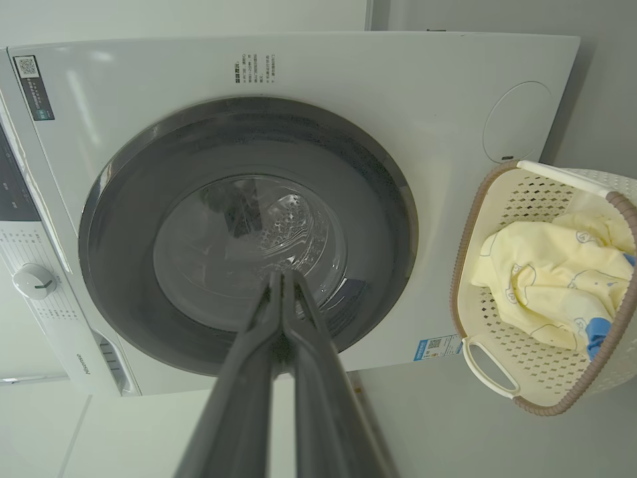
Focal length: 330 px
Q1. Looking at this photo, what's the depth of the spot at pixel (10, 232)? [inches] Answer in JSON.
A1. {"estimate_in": 14.3}

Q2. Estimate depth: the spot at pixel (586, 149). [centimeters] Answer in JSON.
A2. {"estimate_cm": 47.3}

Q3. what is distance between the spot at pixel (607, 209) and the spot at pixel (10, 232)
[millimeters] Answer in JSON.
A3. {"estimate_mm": 736}

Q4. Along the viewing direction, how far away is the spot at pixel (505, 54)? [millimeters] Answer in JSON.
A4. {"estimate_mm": 414}

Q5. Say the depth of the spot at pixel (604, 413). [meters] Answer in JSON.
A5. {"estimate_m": 0.474}

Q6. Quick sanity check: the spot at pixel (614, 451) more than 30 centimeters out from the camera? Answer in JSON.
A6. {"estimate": true}

